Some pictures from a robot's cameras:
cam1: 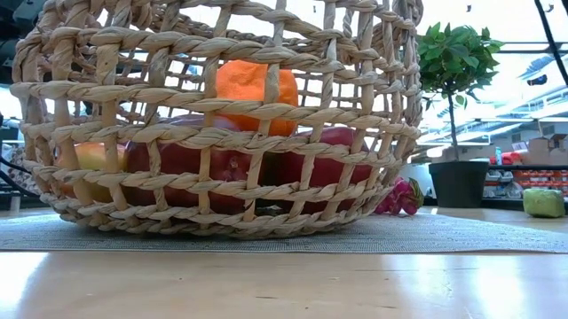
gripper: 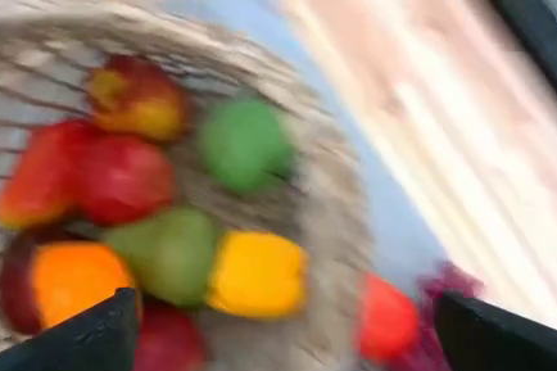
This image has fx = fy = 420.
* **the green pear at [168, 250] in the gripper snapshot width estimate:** 0.09 m
